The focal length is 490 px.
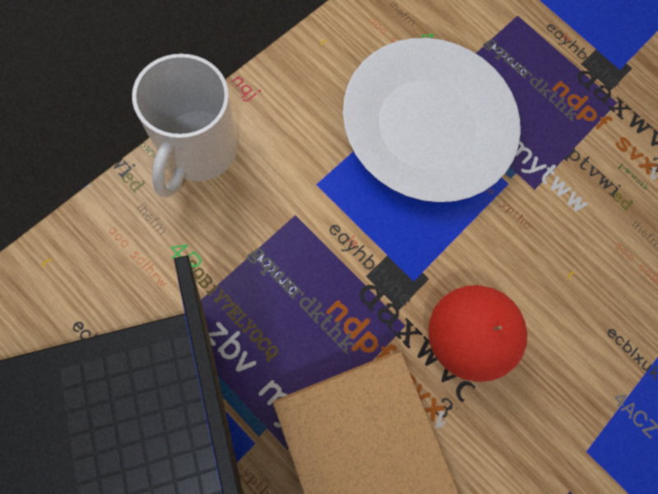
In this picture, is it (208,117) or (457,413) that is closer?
(457,413)

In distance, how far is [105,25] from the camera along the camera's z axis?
24.27 inches

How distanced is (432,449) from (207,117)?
0.37 metres

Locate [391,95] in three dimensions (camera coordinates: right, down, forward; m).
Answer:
(0.066, -0.161, 0.522)

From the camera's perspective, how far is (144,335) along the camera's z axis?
429mm

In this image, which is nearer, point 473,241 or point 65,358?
point 65,358

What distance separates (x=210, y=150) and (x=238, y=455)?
10.46 inches

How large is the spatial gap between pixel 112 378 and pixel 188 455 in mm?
92

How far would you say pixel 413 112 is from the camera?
51.9cm

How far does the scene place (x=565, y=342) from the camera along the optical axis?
476mm

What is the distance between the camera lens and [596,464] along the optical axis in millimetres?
450

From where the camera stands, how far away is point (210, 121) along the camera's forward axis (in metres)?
0.49

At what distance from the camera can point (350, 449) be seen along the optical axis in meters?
0.38

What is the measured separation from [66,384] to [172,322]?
0.10m

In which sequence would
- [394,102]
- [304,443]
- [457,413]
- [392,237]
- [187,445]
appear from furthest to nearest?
[394,102]
[392,237]
[457,413]
[187,445]
[304,443]

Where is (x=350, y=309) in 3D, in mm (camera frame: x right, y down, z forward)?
(21, 59, 464)

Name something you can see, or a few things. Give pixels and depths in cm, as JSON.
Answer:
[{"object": "plate", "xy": [431, 119], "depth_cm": 51.9}, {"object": "mug", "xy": [182, 109], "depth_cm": 48.6}]

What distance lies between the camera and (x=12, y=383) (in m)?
0.41
